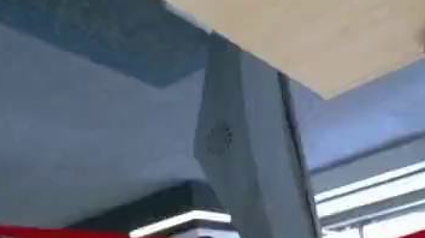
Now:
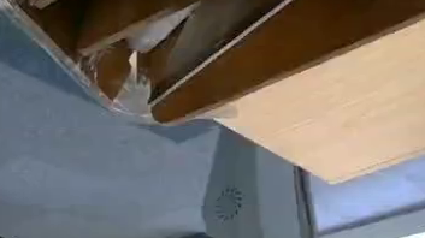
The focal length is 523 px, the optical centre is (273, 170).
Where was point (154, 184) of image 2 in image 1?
[141, 133]
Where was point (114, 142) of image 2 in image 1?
[99, 91]
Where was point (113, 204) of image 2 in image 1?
[101, 156]
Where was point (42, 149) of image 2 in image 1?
[26, 102]
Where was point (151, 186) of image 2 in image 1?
[138, 135]
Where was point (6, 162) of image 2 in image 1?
out of view
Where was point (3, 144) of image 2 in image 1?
out of view
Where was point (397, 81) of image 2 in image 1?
out of view
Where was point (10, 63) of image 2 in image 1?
out of view
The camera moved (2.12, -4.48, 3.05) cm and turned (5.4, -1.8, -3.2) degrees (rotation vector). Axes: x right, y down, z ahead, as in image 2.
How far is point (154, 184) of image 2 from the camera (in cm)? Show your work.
In image 1: (141, 133)
Lens distortion: small
Corrected for the turn = (141, 133) rotated by (-5.4, 1.8, 3.2) degrees = (160, 176)
Parallax in y = 176 − 184 = -8 px, too small to triangulate
Depth ≈ 257.4 cm
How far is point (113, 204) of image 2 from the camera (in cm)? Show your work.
In image 1: (101, 156)
Lens distortion: small
Corrected for the turn = (101, 156) rotated by (-5.4, 1.8, 3.2) degrees = (119, 196)
Parallax in y = 196 − 204 = -8 px, too small to triangulate
Depth ≈ 276.9 cm
